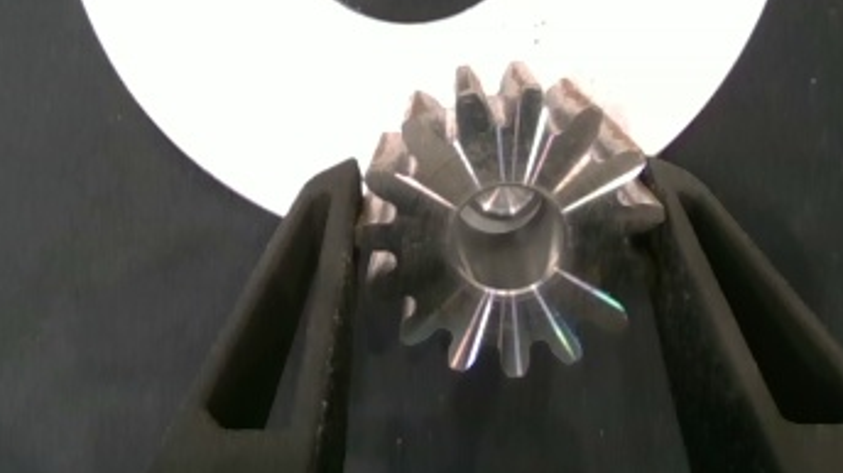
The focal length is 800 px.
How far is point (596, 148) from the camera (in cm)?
10.9
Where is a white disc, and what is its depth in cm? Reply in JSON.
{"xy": [268, 74], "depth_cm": 15.8}
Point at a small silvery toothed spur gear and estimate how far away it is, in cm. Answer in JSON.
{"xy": [513, 197], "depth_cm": 10.6}
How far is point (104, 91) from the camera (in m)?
0.171
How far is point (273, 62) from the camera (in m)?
0.157
